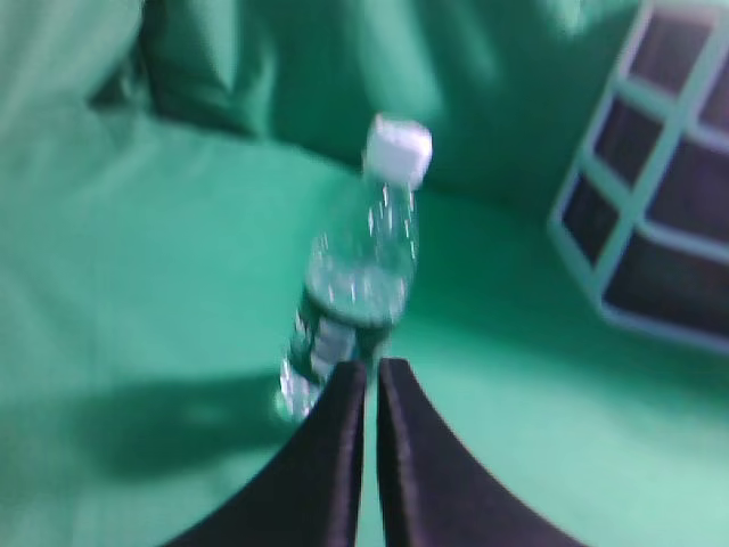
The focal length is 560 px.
Q: Which of these two is further from the camera: the surface at (571, 362), the surface at (398, 101)?
A: the surface at (398, 101)
Q: distance from the surface at (42, 158) to the surface at (571, 362) in inches? A rough figure will do.
A: 21 inches
Q: Need to know the nearer one: the surface at (116, 217) or the surface at (325, 480).
A: the surface at (325, 480)
